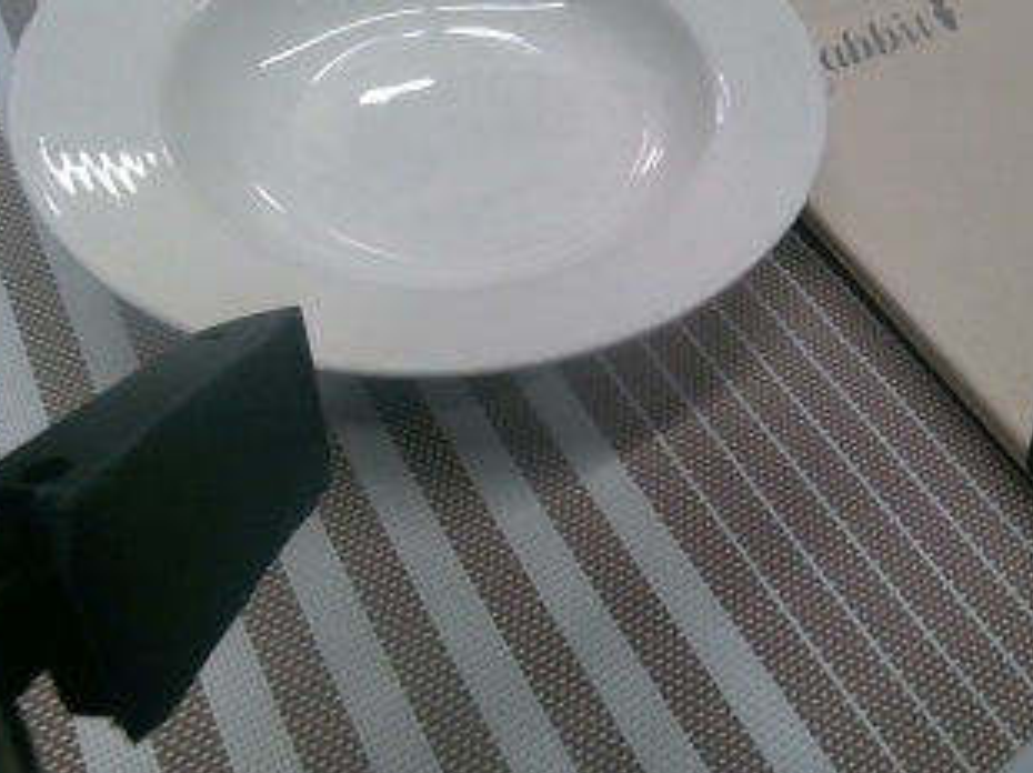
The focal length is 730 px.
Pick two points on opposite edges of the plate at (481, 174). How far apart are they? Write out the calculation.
Actual size ~ 18.4 cm
Edge pixels: (24, 188), (808, 188)
Apparent size = 808 - 24 = 784 px
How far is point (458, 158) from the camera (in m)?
0.217
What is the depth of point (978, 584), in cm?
17.4
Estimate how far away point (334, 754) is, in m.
0.143
